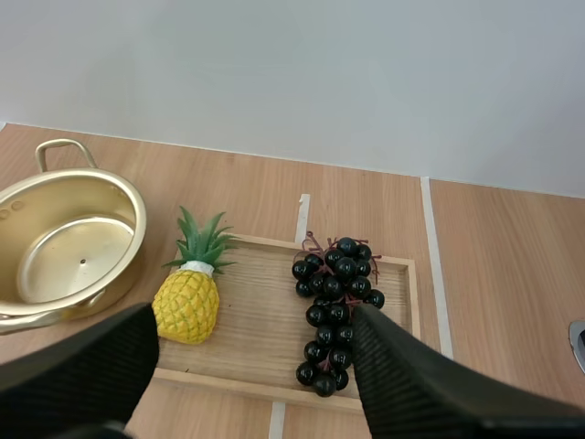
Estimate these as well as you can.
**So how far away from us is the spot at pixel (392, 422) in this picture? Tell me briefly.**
Looks like 3.2 in.

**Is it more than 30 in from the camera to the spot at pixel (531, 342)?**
no

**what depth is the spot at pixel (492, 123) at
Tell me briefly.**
Looks like 16.3 in.

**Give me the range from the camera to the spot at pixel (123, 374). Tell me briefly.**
Approximately 3.8 in.

